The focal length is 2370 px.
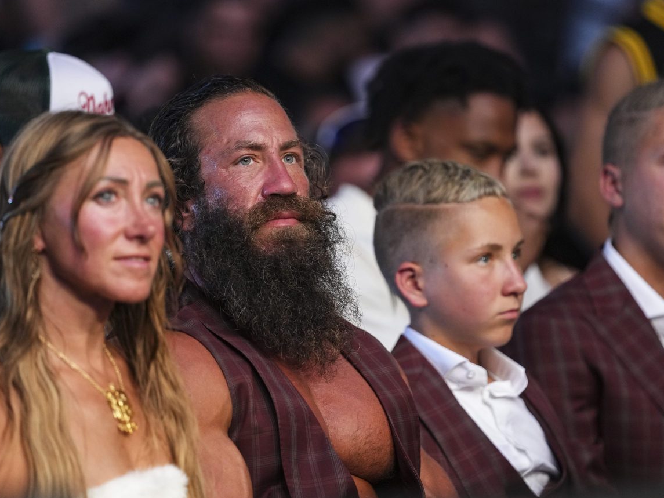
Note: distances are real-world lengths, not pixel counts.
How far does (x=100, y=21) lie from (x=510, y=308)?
4.66 meters

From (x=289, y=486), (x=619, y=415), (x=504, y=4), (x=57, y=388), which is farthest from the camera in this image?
(x=504, y=4)

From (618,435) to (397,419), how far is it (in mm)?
1258

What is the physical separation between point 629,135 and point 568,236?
2872 millimetres

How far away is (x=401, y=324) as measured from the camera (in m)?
7.36

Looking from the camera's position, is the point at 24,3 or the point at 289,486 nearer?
the point at 289,486

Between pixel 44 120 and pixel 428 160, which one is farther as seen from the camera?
pixel 428 160

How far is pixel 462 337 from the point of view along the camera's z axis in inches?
240

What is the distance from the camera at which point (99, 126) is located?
422cm

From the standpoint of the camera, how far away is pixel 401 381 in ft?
18.1

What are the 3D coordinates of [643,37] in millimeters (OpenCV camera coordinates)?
(1251, -851, 9525)

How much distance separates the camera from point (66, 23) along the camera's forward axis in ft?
33.5

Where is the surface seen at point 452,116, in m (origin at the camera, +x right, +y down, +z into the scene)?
(0.42, -0.46, 8.19)

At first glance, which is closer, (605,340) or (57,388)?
(57,388)

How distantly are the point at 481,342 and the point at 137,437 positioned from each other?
1.98 metres

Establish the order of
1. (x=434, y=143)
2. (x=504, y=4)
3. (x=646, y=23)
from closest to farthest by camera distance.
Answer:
(x=434, y=143), (x=646, y=23), (x=504, y=4)

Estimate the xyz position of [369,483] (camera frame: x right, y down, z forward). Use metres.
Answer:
(0.08, 0.52, 5.27)

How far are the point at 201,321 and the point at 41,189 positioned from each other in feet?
3.81

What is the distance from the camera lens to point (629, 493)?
8.14ft

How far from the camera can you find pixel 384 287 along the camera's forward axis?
7478mm

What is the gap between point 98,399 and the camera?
4.19m

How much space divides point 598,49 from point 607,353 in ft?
11.3

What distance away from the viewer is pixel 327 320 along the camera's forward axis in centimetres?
536
